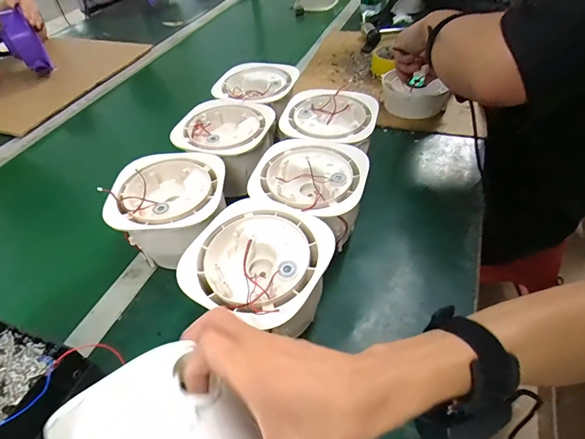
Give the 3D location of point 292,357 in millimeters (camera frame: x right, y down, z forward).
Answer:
(0, 88, 228)

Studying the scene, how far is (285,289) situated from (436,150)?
42.6 centimetres

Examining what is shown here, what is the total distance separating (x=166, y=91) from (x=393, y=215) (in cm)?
163.2

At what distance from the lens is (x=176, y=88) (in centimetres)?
182.3

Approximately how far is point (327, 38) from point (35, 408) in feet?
3.409

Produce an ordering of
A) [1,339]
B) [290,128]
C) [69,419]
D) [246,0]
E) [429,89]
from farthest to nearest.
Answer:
[246,0] → [429,89] → [290,128] → [1,339] → [69,419]

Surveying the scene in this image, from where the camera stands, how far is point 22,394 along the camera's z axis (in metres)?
0.314

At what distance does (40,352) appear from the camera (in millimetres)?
344

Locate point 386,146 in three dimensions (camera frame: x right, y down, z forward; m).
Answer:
(0.172, -0.134, 0.651)

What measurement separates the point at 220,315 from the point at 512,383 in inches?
8.02

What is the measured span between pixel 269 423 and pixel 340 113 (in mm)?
487

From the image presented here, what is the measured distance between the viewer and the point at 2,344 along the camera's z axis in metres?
0.351

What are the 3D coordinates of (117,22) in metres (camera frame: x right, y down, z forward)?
(-0.804, -0.906, 1.638)

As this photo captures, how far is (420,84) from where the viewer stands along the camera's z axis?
0.715 m

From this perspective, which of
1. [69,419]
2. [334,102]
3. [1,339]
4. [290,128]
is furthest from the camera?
[334,102]

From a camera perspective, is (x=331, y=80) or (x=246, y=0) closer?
(x=331, y=80)

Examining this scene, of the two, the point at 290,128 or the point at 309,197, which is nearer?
the point at 309,197

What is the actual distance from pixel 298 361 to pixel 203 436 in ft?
0.232

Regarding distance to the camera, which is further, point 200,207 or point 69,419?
point 200,207

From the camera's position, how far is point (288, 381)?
21.3cm

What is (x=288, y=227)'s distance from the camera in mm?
380

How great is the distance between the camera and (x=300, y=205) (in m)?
0.409

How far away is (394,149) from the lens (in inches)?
25.40
